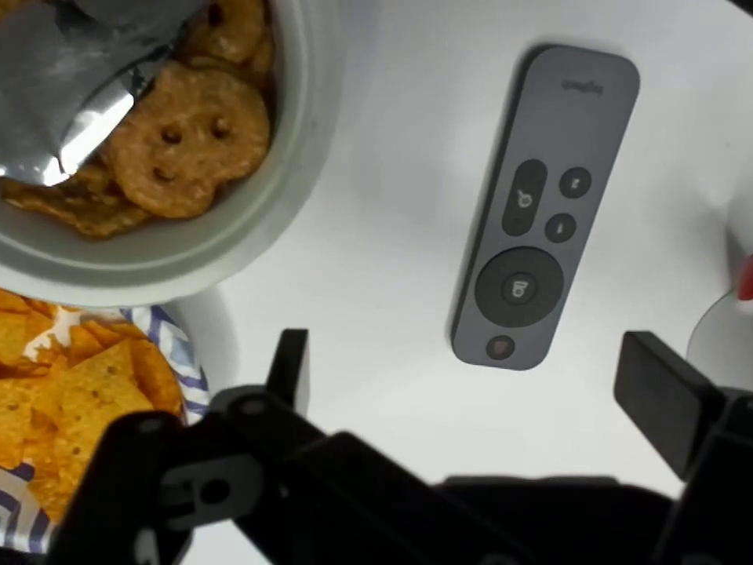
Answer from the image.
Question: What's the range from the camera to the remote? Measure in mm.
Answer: 243

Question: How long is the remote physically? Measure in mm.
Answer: 142

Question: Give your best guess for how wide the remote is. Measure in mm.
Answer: 51

